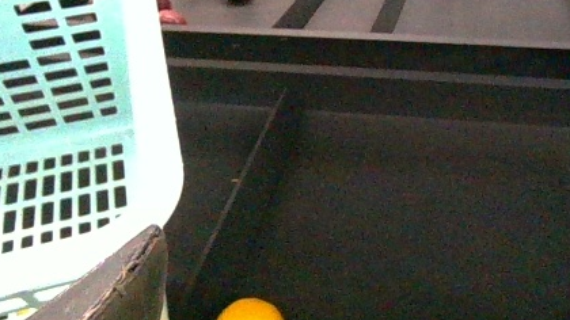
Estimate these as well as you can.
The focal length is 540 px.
sideways move needed to align with the basket at pixel (33, 107)?
=> left 25.8 centimeters
Determine if the end effector, advanced 20 centimeters along its pointing direction, would still be short of the basket at pixel (33, 107).
=> yes
